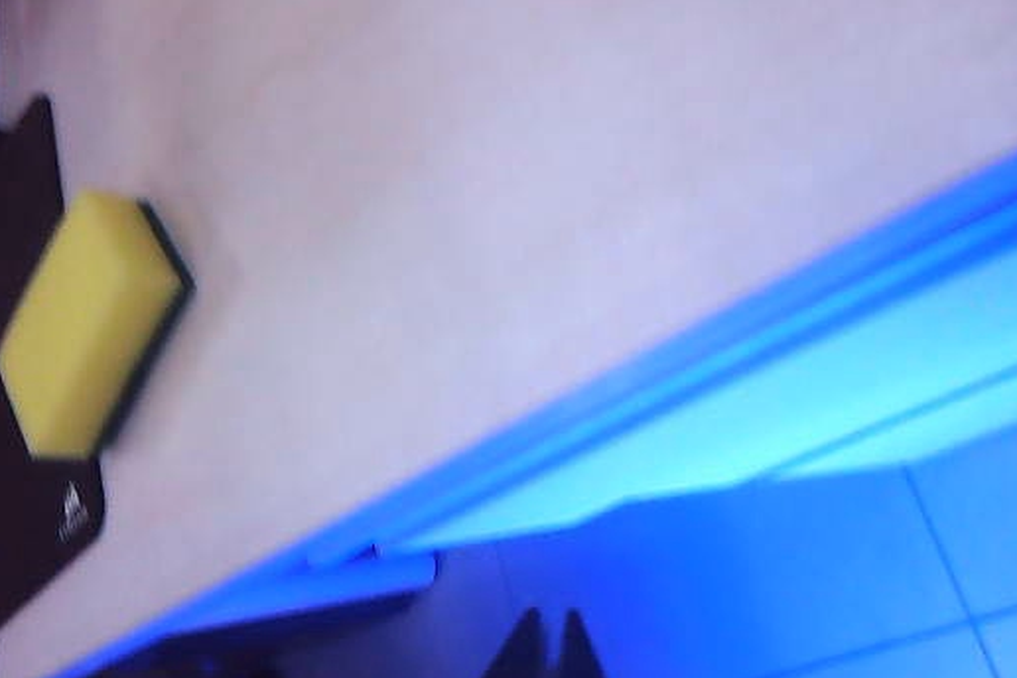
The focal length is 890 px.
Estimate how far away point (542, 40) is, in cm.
27.8
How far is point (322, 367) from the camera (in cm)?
32.7
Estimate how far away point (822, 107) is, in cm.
21.7
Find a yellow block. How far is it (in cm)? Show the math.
Pixel: (103, 286)
Opposite edges: (24, 433), (143, 213)
Span in the image = √((143 − 24)² + (433 − 213)²) = 250 px
Physical span ≈ 10.9 cm
Depth = focal length × physical span / span in the image = 890 × 10.9 / 250 = 38.8 cm
